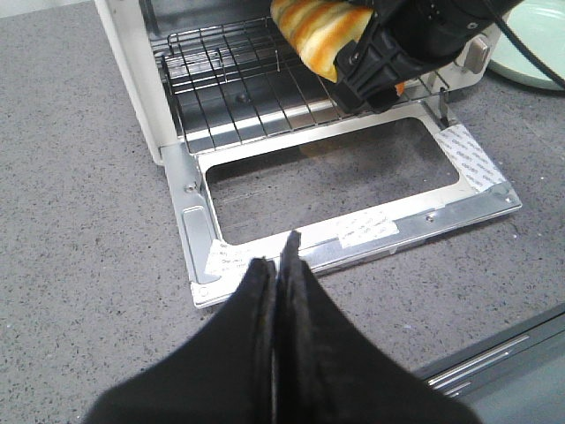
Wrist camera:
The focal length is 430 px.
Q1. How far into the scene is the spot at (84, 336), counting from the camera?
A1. Approximately 342 millimetres.

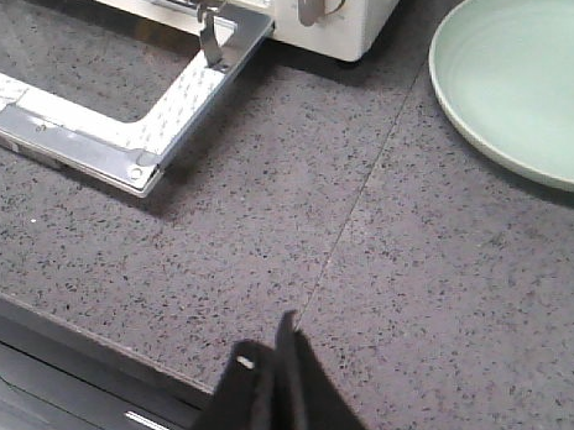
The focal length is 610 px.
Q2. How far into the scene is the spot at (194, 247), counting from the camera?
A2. Approximately 359 millimetres.

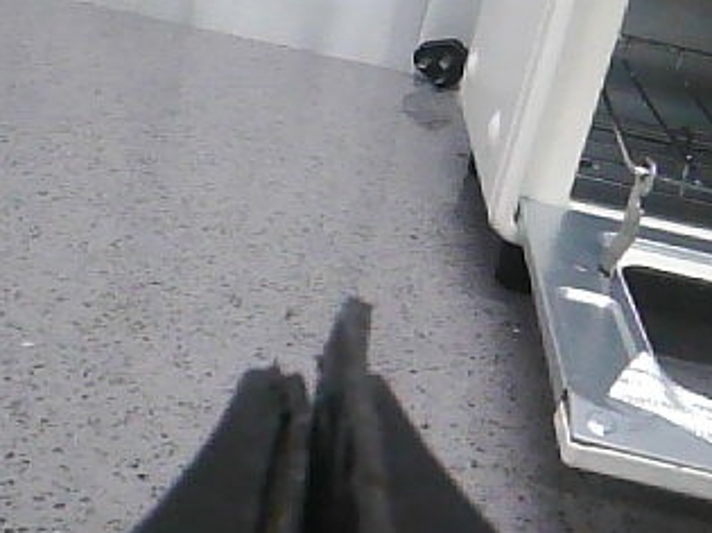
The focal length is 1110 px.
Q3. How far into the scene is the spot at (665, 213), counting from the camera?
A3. Approximately 439 millimetres.

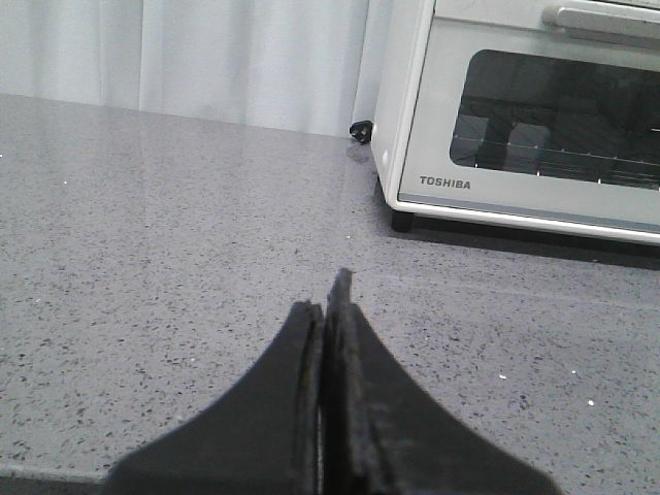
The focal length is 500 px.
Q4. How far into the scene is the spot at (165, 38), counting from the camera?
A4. Approximately 724 millimetres.

